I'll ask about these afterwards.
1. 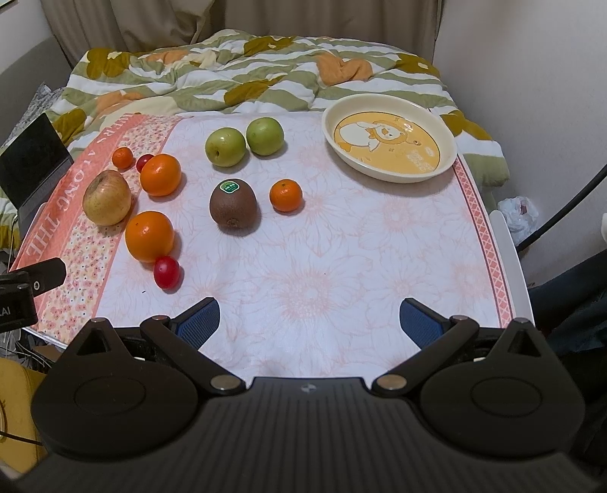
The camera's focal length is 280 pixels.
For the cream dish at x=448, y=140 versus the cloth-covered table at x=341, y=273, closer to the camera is the cloth-covered table.
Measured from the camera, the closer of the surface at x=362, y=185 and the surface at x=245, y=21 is the surface at x=362, y=185.
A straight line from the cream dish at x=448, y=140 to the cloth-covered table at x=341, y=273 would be 27 centimeters long.
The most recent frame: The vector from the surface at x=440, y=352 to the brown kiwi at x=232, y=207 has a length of 26 centimeters.
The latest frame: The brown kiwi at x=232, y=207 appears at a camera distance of 29 centimeters.
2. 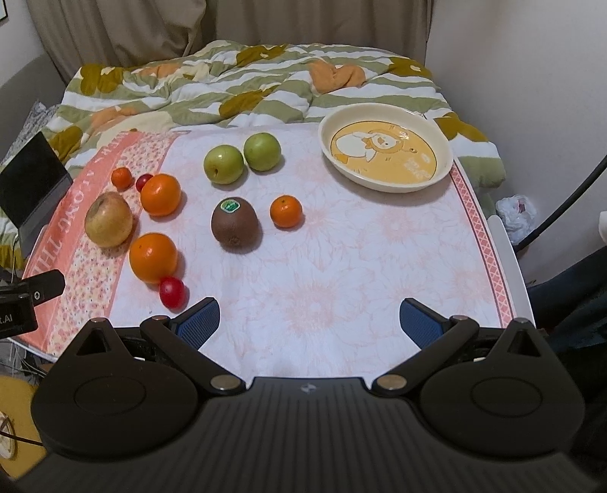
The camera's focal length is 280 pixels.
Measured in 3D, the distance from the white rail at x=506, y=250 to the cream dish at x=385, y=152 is 23 centimeters.
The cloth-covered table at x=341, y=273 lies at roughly 30 centimeters from the camera.
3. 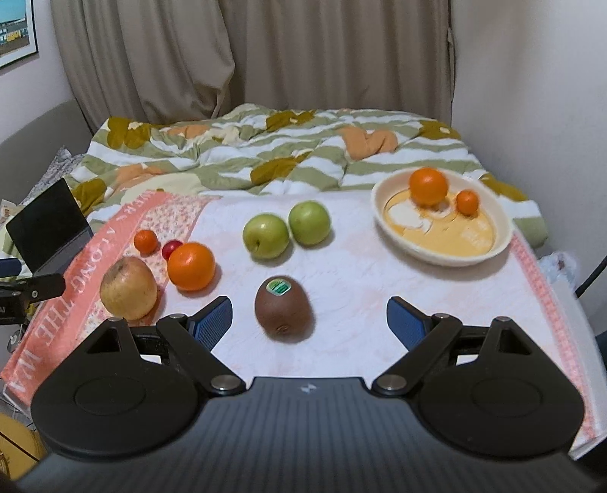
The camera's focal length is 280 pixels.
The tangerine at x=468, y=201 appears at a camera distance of 36 centimeters.
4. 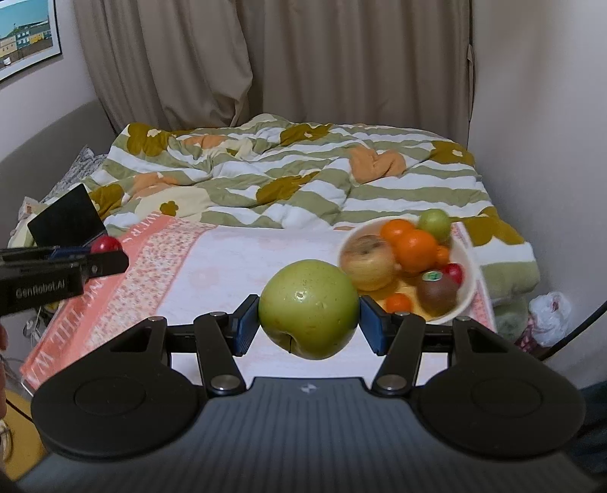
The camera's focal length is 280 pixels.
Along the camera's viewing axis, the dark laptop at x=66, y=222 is 76 centimeters out.
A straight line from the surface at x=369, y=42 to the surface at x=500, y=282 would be 121 centimeters long.
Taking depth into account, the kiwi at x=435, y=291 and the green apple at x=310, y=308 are 26 centimeters apart.
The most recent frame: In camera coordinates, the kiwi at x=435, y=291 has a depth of 32 centimeters.
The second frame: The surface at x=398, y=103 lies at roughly 82 centimeters from the camera.
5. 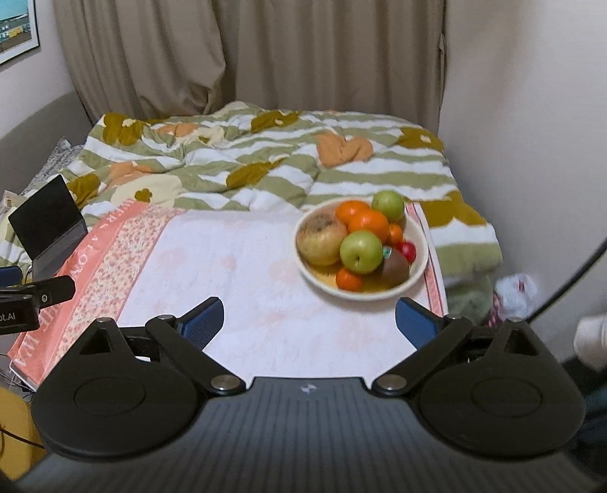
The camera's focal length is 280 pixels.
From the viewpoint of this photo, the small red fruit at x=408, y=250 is 40 centimeters away.
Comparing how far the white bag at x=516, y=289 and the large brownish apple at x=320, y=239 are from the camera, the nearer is the large brownish apple.
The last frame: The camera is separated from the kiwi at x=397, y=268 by 36 centimeters.
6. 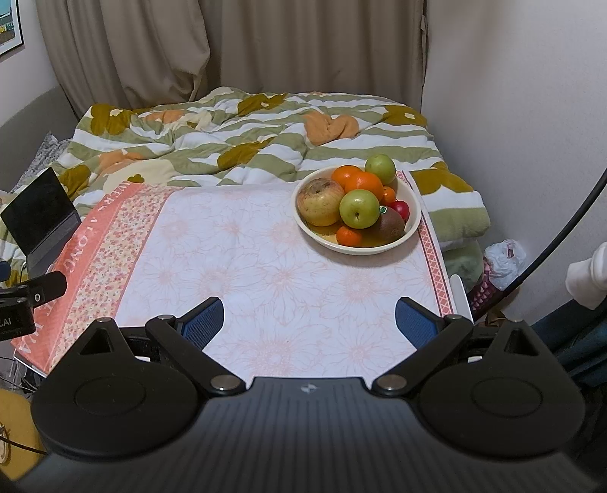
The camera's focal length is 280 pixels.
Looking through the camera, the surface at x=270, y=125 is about 107 centimeters away.
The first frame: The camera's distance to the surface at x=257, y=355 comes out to 24 centimeters.
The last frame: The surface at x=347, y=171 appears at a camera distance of 46 centimeters.
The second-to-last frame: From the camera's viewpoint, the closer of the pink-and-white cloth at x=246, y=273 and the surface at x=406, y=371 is the surface at x=406, y=371.
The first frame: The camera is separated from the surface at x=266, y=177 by 36 centimeters.
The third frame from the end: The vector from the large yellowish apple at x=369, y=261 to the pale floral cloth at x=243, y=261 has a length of 21 centimeters.
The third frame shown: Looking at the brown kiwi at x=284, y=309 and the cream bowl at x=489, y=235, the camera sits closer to the brown kiwi.
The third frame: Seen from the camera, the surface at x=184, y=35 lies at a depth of 102 centimeters.
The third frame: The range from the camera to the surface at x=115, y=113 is 129 centimeters.
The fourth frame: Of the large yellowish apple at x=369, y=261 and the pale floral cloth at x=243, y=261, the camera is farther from the pale floral cloth.
